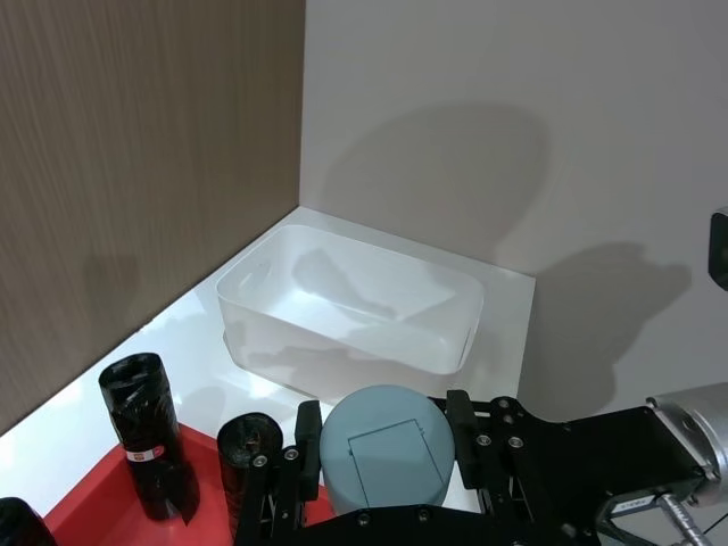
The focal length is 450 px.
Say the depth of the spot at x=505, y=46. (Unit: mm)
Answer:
646 mm
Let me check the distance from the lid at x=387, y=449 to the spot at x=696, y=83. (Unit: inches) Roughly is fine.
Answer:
26 in
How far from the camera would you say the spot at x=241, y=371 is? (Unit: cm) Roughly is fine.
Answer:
57 cm
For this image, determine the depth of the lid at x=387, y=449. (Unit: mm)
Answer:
163 mm
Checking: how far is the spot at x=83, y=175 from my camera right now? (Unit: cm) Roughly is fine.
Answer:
46 cm
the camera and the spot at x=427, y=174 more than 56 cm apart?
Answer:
yes
